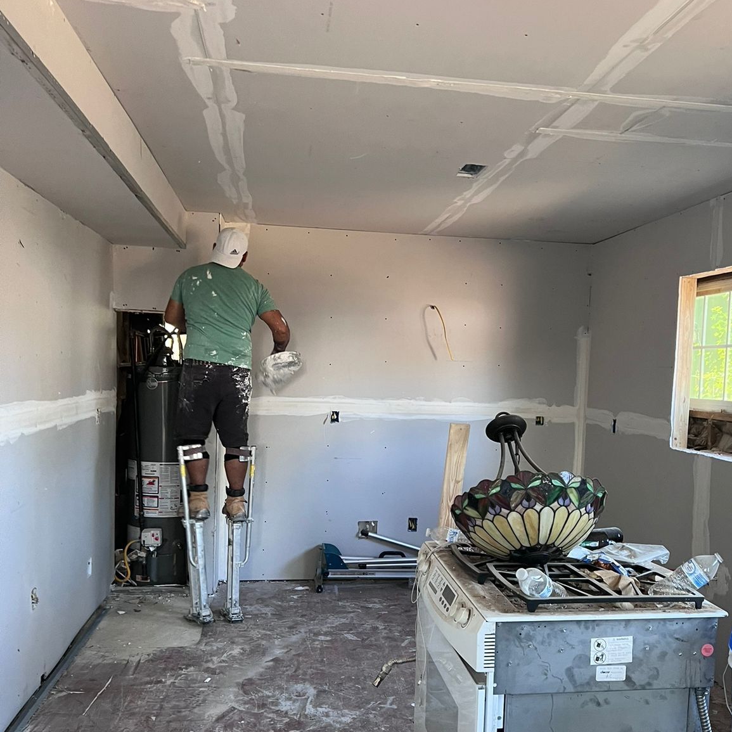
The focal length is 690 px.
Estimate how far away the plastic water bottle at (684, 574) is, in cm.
176.7
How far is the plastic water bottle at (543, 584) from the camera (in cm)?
159.0
